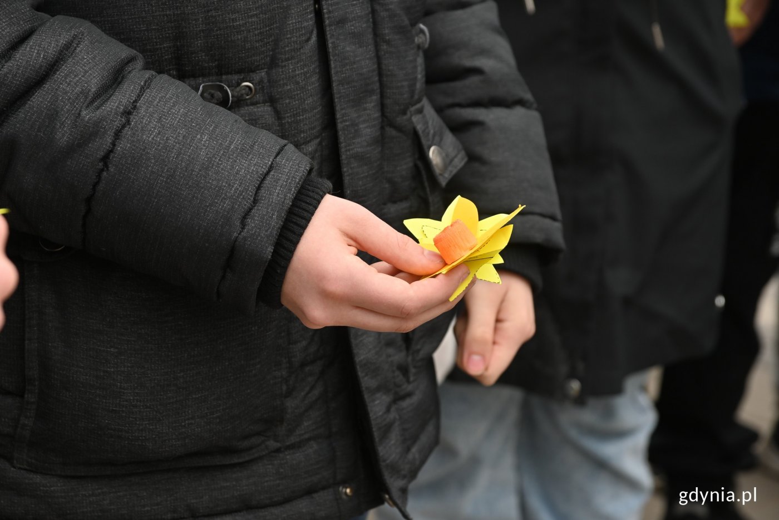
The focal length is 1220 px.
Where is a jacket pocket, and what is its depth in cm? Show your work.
Location: (139, 374)
Endpoints: (25, 351), (282, 405)
Apparent size = sqrt((282 - 25)^2 + (405 - 351)^2) = 263 px
Physical size ≈ 18.6 cm
Distance = focal length * physical size / apparent size = 1220 * 18.6 / 263 = 86.3 cm
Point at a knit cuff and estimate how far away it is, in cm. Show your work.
Location: (291, 238)
Endpoints: (263, 302), (316, 178)
Apparent size = sqrt((316 - 263)^2 + (302 - 178)^2) = 135 px
Physical size ≈ 9.0 cm
Distance = focal length * physical size / apparent size = 1220 * 9.0 / 135 = 81.3 cm
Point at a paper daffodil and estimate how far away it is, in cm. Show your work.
Location: (465, 239)
Endpoints: (403, 222), (501, 249)
Apparent size = sqrt((501 - 403)^2 + (249 - 222)^2) = 102 px
Physical size ≈ 6.9 cm
Distance = focal length * physical size / apparent size = 1220 * 6.9 / 102 = 82.5 cm
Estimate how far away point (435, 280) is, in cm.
82.3
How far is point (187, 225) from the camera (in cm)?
79.6
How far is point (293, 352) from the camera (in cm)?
92.1
